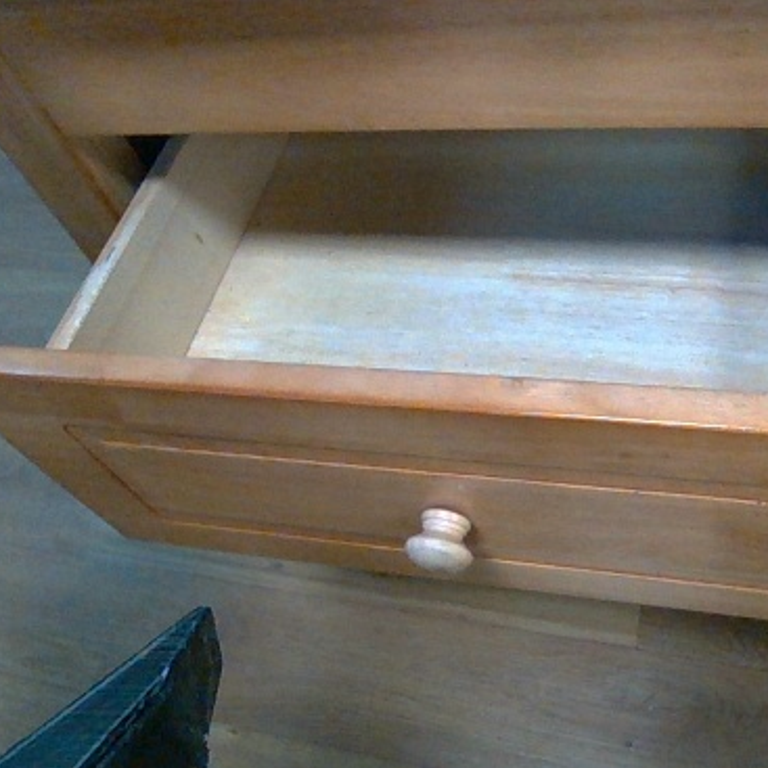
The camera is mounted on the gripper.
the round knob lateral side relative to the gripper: left
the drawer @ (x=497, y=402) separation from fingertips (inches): 6
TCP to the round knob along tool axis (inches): 7
